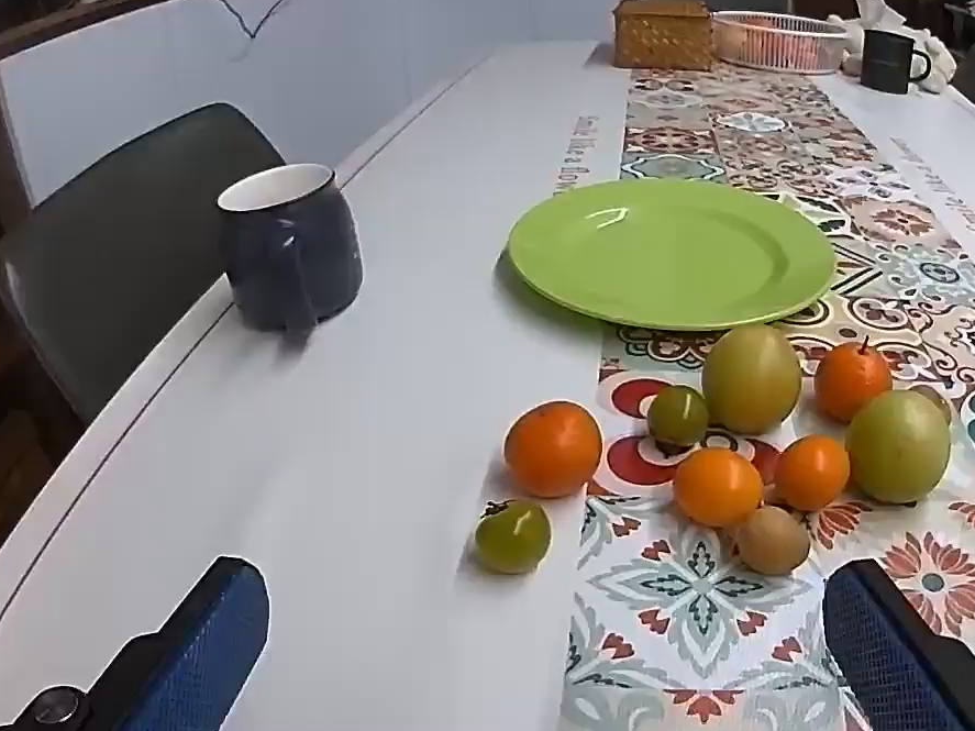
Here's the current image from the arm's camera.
To shift a digital zoom from framing the black mug at column 292, row 263 to framing the green tomato at column 512, row 535, which horizontal direction must the view pan in the image, right or left?
Answer:
Right
A mislabeled point sits on the green tomato at column 512, row 535 although it was supposed to mark the black mug at column 292, row 263. Is the mistake an offset to the left or right?
Answer:
Right
